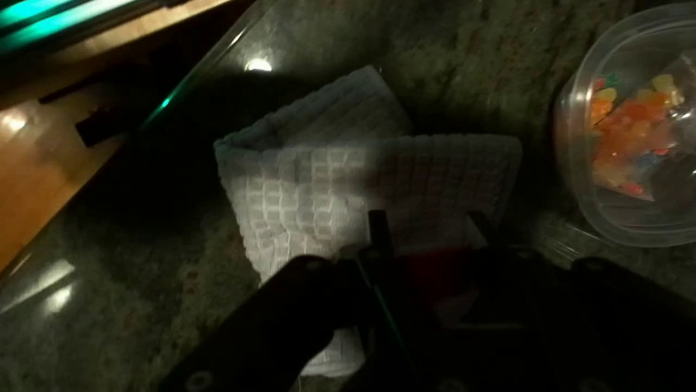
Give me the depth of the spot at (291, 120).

32.5 cm

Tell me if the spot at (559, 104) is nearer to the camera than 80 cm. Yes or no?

yes

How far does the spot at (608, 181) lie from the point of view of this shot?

35.5 cm

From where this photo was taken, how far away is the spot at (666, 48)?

32.2 cm

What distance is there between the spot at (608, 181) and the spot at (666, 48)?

11.4 cm

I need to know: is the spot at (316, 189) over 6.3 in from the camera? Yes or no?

yes

